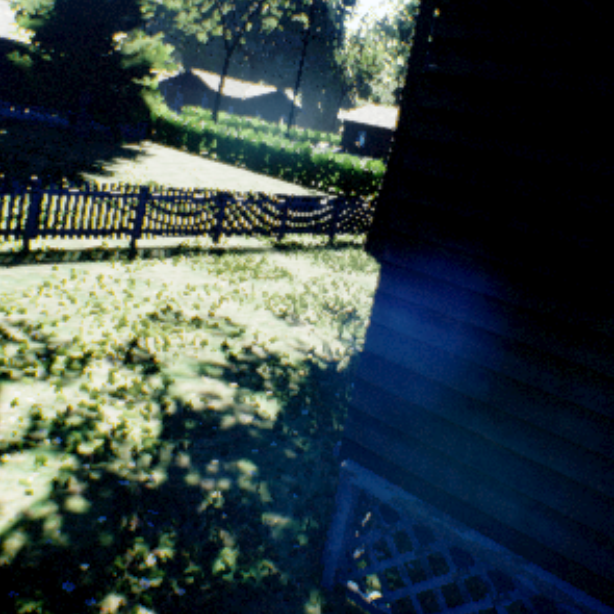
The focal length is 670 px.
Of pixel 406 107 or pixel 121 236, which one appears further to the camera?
pixel 406 107

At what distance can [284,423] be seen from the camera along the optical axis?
8079 millimetres

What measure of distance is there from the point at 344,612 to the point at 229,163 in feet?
120

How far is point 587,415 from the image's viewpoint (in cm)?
417

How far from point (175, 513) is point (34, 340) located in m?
4.01

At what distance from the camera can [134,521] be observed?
590 centimetres

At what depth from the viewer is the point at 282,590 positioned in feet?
18.0

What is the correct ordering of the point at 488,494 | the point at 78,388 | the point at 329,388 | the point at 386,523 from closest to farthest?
the point at 488,494, the point at 386,523, the point at 78,388, the point at 329,388

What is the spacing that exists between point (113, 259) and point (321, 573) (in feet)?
29.7

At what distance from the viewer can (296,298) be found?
1353 centimetres

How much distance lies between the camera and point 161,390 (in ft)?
27.4

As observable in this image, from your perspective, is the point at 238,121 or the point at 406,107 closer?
the point at 406,107

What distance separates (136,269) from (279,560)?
848 cm

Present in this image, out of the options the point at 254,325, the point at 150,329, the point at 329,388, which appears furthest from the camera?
the point at 254,325

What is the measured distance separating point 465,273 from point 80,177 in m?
20.5

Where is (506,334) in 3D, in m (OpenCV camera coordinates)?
(1.32, 0.16, 4.43)

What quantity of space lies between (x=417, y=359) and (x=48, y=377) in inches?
194

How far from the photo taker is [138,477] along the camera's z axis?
6.52 metres

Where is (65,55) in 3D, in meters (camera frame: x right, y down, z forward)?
(-14.24, -14.93, 37.97)

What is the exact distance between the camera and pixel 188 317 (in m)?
11.1

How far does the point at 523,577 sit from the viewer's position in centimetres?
445

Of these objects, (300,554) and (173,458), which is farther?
(173,458)

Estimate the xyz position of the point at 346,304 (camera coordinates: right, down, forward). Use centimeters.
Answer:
(82, -11, 1384)
